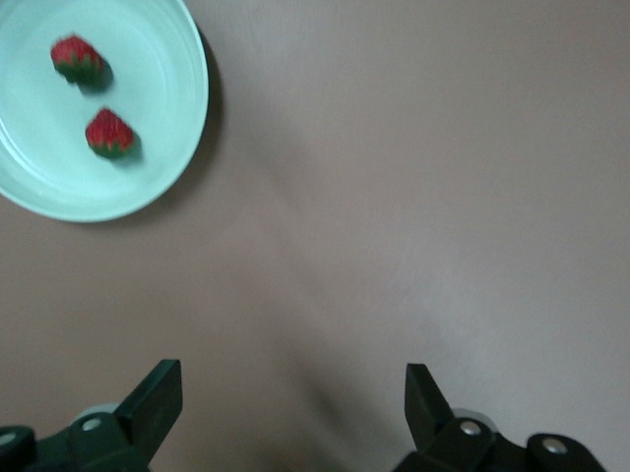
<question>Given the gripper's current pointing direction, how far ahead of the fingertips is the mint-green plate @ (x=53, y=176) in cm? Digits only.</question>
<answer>14.3</answer>
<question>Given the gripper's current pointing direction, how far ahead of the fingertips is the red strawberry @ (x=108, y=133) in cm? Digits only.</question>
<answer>12.0</answer>
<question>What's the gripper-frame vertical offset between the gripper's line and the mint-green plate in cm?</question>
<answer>up by 10.0</answer>
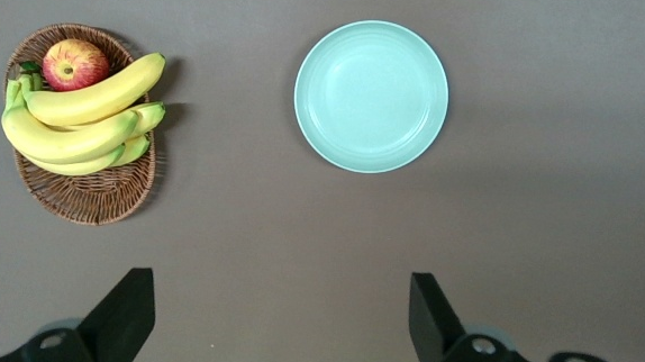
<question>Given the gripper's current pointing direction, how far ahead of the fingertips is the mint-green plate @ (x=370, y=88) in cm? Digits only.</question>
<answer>42.8</answer>
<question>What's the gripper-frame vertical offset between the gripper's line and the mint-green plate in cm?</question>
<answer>up by 8.3</answer>
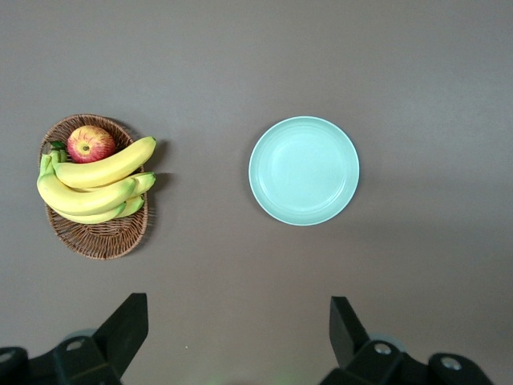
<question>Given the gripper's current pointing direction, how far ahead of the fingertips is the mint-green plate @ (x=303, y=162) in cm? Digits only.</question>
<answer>42.4</answer>
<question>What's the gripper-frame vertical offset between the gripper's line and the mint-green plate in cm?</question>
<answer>up by 8.8</answer>
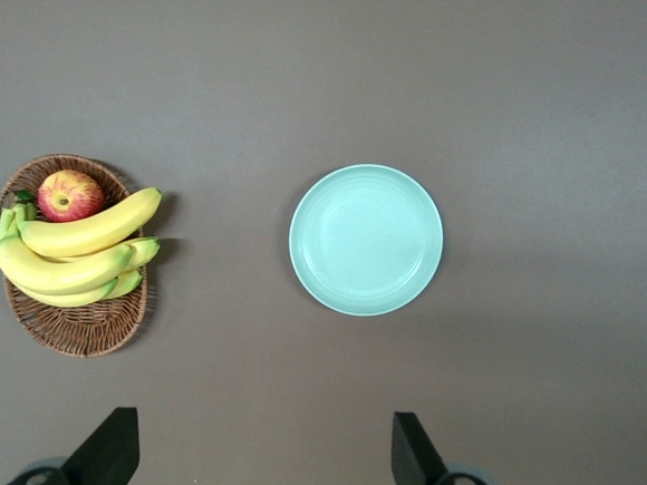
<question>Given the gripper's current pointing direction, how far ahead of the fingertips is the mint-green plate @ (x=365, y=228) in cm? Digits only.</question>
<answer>42.4</answer>
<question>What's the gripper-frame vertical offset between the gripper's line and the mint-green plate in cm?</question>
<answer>up by 8.5</answer>
